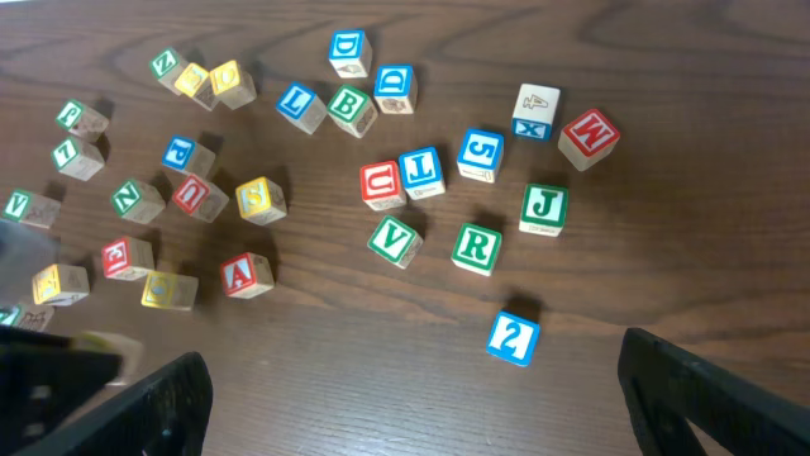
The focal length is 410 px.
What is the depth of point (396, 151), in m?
0.368
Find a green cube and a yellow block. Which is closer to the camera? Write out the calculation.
Green cube: pixel (476, 248), depth ≈ 30.1 cm
Yellow block: pixel (193, 77), depth ≈ 40.6 cm
Depths: 30.1 < 40.6
Closer to the camera: green cube
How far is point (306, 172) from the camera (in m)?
0.384
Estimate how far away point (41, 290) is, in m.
0.388
